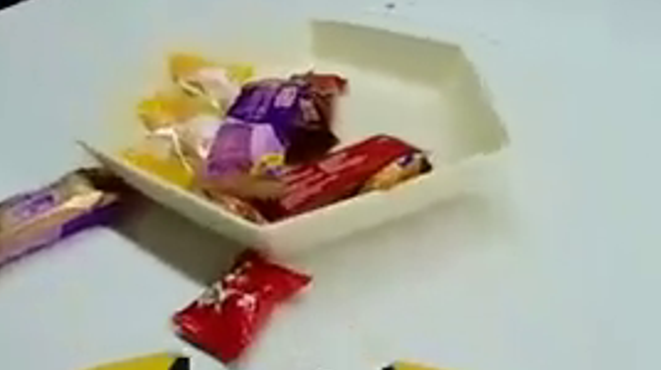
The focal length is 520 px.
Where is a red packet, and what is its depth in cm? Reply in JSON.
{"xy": [240, 304], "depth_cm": 17.3}
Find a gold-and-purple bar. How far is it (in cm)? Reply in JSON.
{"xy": [35, 223], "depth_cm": 21.2}
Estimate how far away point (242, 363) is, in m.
0.163
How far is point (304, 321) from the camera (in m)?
0.178
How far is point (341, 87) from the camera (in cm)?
32.0
